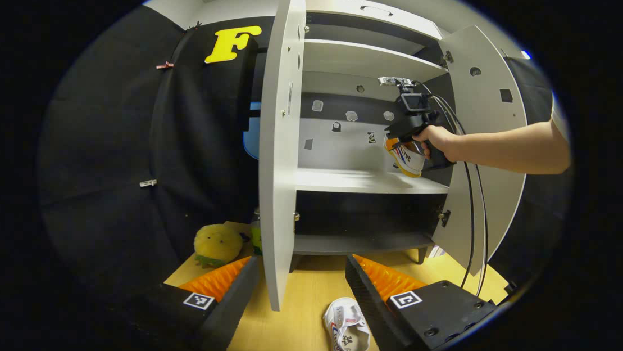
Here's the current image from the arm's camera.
Q: So is pixel [203, 252] further from the camera than 8 inches, would you say?
A: yes
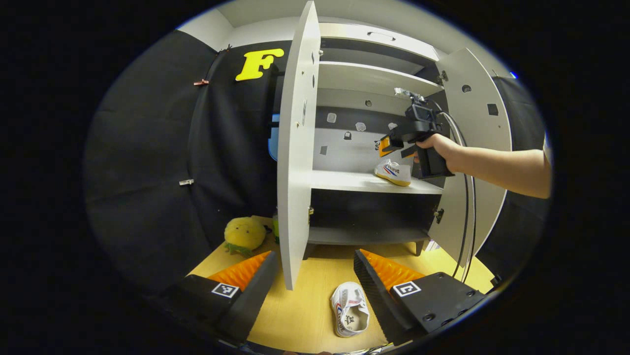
Q: So is pixel [297, 256] further from the camera than 16 inches, would you say?
A: no
